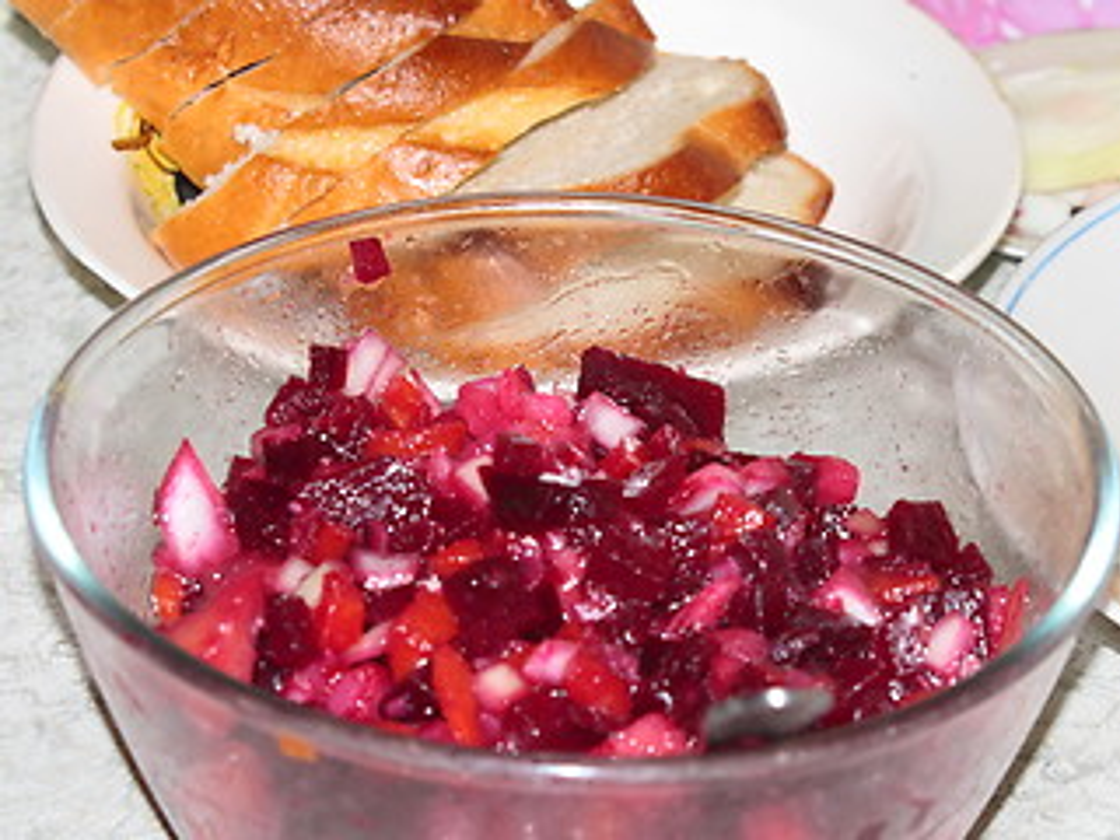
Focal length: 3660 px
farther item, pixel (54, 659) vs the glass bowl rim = pixel (54, 659)
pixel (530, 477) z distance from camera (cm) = 75
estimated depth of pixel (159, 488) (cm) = 78
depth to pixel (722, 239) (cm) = 84
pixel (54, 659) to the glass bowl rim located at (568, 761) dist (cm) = 27
